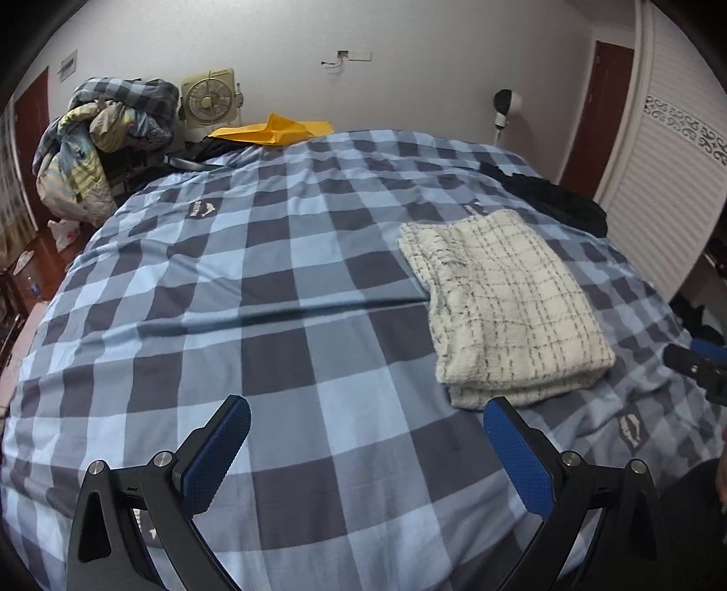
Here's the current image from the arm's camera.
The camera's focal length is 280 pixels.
Query: Compare the point at (348, 323) with the point at (331, 135): which one is closer to the camera?
Result: the point at (348, 323)
Query: Find the blue-and-grey checked bedcover and give the pixel. If it isn't there, say 'N/A'.
Result: (282, 318)
